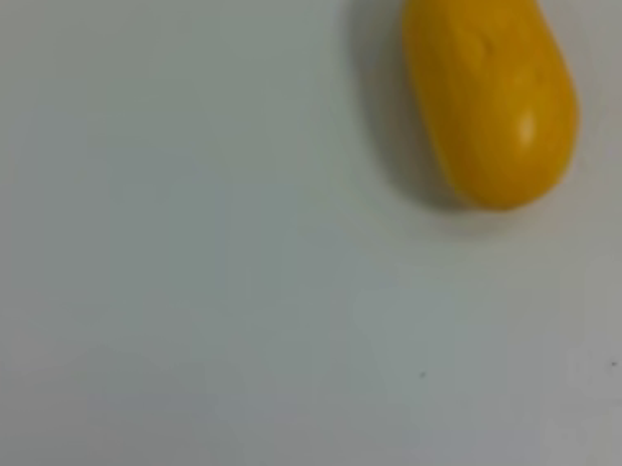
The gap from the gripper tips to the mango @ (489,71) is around 26 cm.
